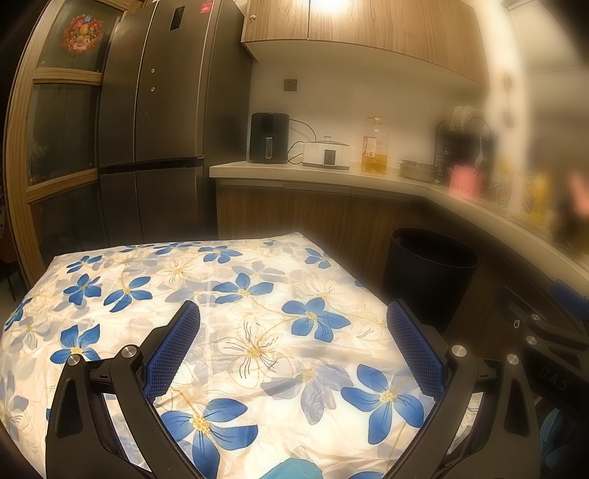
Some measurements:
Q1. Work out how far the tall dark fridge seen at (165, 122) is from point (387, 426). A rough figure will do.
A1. The distance is about 1.13 m.

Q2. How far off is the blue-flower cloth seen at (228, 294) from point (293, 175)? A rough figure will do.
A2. Approximately 0.69 m.

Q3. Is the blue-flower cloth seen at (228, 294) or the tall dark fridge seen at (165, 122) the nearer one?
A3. The blue-flower cloth, it seems.

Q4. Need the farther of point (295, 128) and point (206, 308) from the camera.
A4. point (295, 128)

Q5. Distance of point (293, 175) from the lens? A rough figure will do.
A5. Its depth is about 0.94 m.

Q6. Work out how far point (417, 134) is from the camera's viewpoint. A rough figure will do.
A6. Close to 1.28 m.

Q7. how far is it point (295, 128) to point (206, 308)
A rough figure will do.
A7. approx 1.34 m

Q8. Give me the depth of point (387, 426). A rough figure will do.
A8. I'd say 0.17 m.

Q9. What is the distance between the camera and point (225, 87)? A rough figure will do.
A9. That's 0.92 m.

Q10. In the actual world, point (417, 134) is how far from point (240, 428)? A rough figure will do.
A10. About 1.72 m, straight-line.

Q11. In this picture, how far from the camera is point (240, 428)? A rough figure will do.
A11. Looks like 0.16 m.

